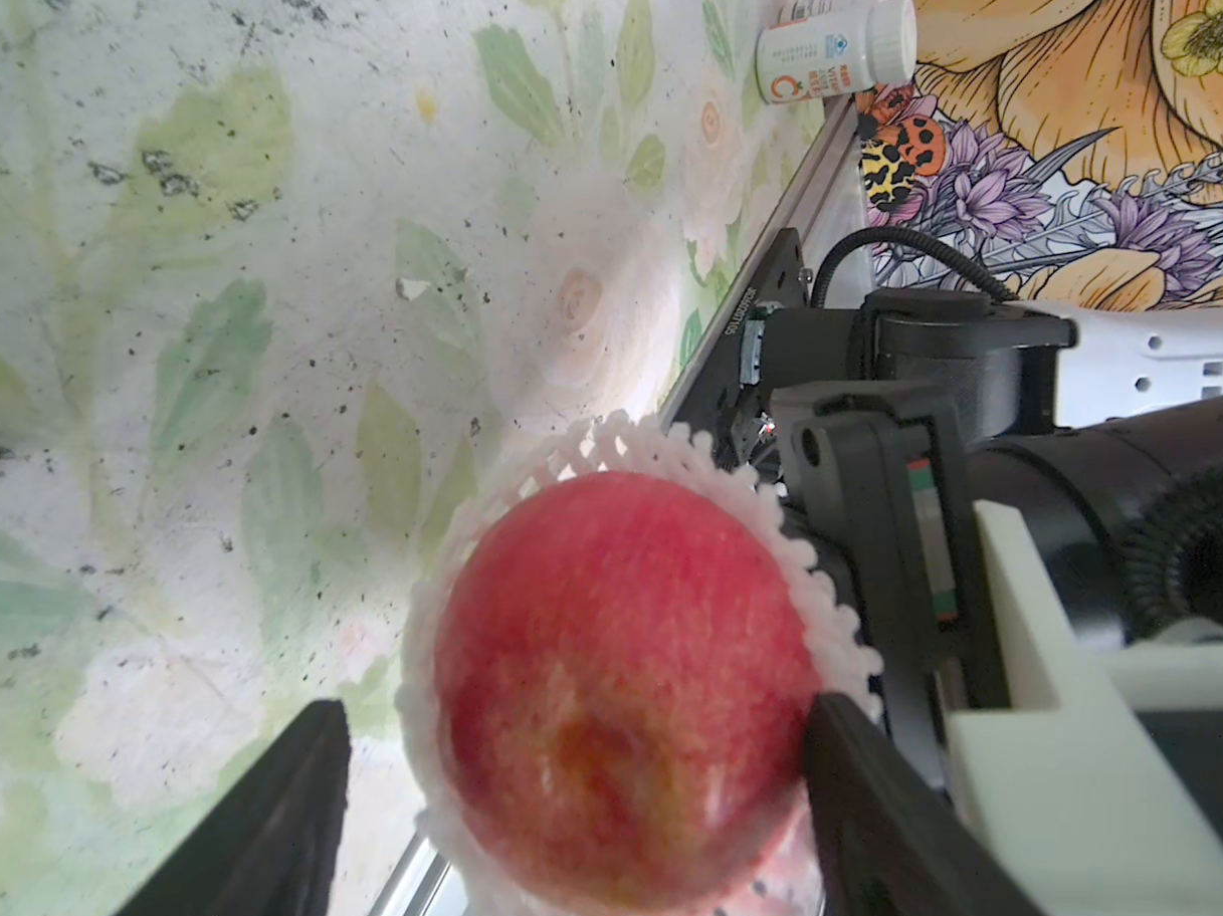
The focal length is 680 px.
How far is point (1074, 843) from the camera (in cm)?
6.6
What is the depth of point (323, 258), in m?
0.178
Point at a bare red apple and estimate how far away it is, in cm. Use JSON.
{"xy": [628, 684], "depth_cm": 8.3}
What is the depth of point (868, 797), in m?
0.076
